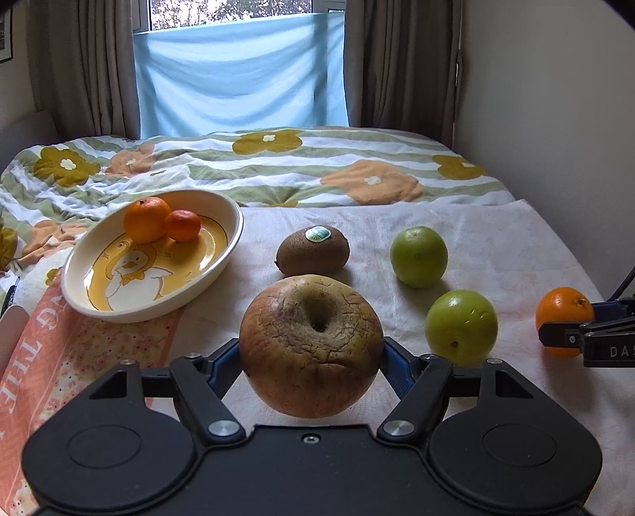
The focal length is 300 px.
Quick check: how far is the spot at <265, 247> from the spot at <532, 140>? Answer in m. ~1.026m
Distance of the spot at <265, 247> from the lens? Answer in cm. ~29.0cm
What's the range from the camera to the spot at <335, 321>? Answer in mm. ~125mm
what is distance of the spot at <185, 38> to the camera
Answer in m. ~1.023m
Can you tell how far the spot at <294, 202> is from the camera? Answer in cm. ~68.2cm
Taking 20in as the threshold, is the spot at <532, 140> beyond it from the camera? Yes
